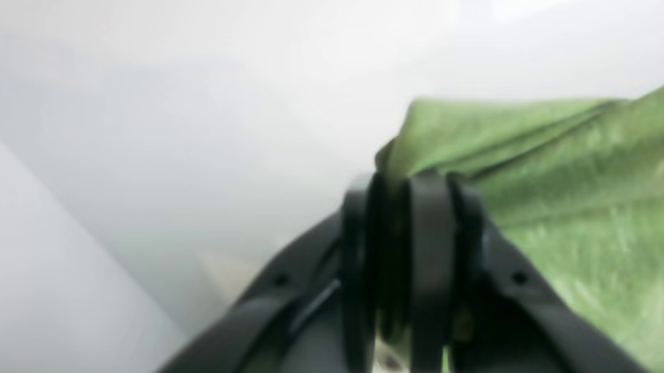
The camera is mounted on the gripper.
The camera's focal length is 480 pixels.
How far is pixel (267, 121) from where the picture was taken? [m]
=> About 0.540 m.
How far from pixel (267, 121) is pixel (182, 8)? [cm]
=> About 12.8 cm.
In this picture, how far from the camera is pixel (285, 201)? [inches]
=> About 23.4 in.
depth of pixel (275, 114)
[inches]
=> About 21.0 in.
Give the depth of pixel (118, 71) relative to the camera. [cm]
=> About 53.0 cm.
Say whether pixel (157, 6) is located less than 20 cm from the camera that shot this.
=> No.
